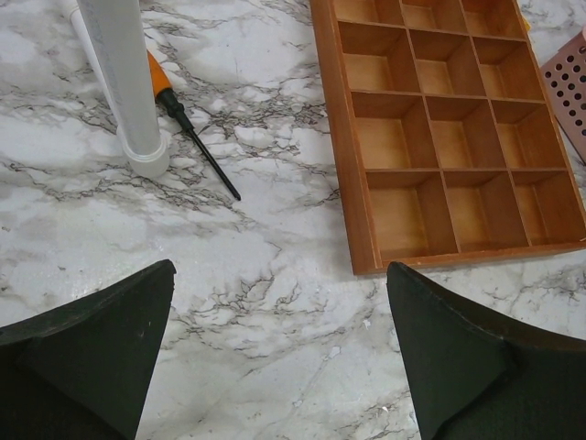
Q: Which side, left or right, should the arm veer to deliberately nudge the tray at pixel x=454, y=171?
A: right
Q: Which vertical edge of the frame is the closest one to the tray at pixel x=454, y=171, left or right?
A: right
